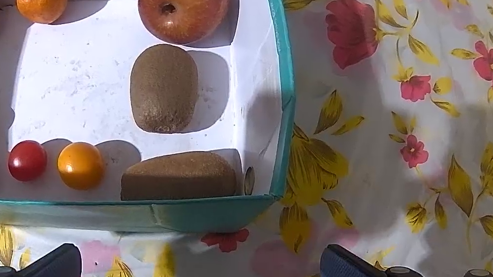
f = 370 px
(1) Scanning this photo from top to bottom, which do you reach first, the red apple at pixel (182, 2) or the kiwi at pixel (163, 81)?
A. the red apple
B. the kiwi
Solution: A. the red apple
(2) Someone sees this photo reflected in a mirror. Which half, right or left, should they look at to find the part of the teal box at pixel (53, 86)?
A. left
B. right
Solution: B. right
(3) If you cropped rows off the top of the photo one at a time, which of the red apple at pixel (182, 2) or the kiwi at pixel (163, 81) would disappear first?
A. the kiwi
B. the red apple
Solution: B. the red apple
